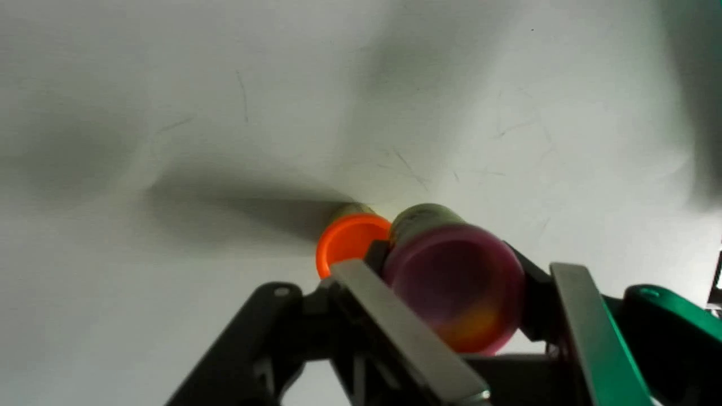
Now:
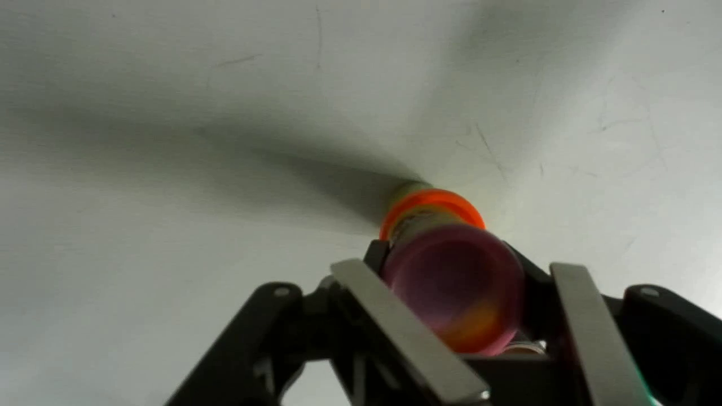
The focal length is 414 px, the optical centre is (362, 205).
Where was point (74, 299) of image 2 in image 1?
[63, 352]
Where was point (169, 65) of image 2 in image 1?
[115, 136]
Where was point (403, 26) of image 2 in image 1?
[314, 74]
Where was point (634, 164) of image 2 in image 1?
[534, 161]
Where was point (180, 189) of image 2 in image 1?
[142, 241]
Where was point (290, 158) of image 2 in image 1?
[236, 199]
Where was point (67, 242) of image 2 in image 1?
[48, 303]
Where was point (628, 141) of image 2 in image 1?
[525, 142]
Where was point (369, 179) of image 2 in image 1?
[308, 207]
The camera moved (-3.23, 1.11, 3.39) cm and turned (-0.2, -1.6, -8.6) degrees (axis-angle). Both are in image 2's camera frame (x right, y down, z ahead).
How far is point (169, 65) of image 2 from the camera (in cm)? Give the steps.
Same point in image 1: (115, 136)
Lens distortion: small
With the camera's turn undone = (115, 136) rotated by (0.2, 1.6, 8.6) degrees = (143, 101)
Shift in y = 101 - 65 = 36 px
Pixels from centre = 101 - 205 = -104 px
Depth = (focal length * move down - pixels from centre * move ahead) / shift = (414 * 1.11 - (-104) * 3.39) / 36 = (459.54 - (-352.56)) / 36 = 812.1 / 36 = 22.6 cm
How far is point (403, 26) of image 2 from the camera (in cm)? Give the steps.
Same point in image 1: (314, 74)
Lens distortion: small
With the camera's turn undone = (314, 74) rotated by (0.2, 1.6, 8.6) degrees = (346, 68)
Shift in x = 346 - 403 = -57 px
Pixels from centre = 346 - 362 = -16 px
Depth = (focal length * move right - pixels from centre * move ahead) / shift = (414 * (-3.23) - (-16) * 3.39) / (-57) = (-1337.22 - (-54.24)) / (-57) = -1282.98 / (-57) = 22.5 cm
